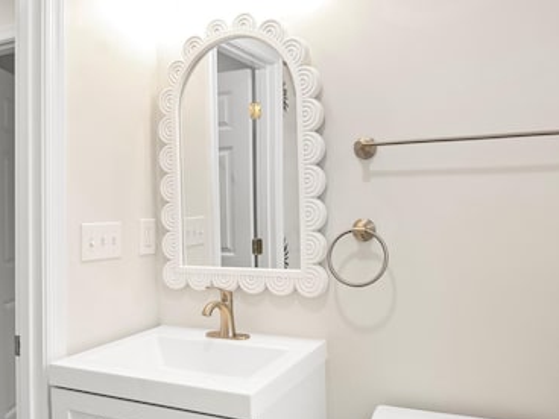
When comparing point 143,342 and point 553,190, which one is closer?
point 553,190

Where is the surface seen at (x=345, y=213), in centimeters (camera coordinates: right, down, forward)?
(20, 1, 159)

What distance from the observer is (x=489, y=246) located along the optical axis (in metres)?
1.41

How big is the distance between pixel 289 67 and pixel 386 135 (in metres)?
0.37

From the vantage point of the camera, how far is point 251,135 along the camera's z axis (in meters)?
1.70

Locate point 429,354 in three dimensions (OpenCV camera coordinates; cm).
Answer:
(43, 42, 147)

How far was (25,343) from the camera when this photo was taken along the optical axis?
1.46 meters

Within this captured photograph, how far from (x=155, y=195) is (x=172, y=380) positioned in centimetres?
82

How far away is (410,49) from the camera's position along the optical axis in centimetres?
152

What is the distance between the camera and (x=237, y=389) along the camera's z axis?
3.81 feet

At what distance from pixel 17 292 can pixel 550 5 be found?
5.44 ft

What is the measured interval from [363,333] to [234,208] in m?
0.59

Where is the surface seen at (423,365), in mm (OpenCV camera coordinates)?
(414, 450, 1478)

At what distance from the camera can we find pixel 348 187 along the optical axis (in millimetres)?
1588

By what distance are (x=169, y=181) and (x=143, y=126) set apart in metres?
0.22

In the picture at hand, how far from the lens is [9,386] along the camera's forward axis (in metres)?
2.68

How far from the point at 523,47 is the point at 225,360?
124cm

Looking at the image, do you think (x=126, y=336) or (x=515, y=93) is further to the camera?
(x=126, y=336)

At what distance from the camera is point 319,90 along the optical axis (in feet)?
5.30

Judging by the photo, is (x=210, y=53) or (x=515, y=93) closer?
(x=515, y=93)

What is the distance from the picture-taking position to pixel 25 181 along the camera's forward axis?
1479mm
